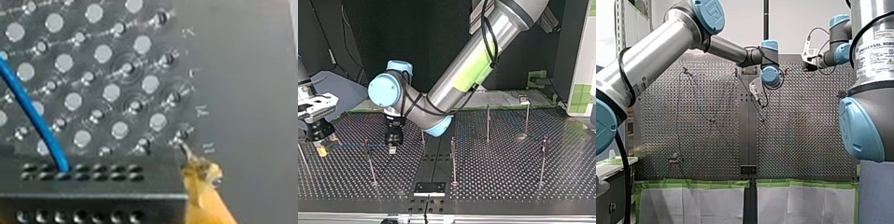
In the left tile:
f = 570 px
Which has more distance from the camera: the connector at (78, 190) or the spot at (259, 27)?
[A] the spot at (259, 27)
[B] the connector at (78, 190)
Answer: [A]
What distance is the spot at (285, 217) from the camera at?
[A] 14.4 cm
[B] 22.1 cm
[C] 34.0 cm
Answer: [C]
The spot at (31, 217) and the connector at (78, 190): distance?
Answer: 1.2 cm
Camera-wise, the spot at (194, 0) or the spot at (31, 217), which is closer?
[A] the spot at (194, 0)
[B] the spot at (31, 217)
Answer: [B]
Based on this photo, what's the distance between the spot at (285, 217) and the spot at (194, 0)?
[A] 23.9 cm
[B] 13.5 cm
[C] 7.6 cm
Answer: [B]
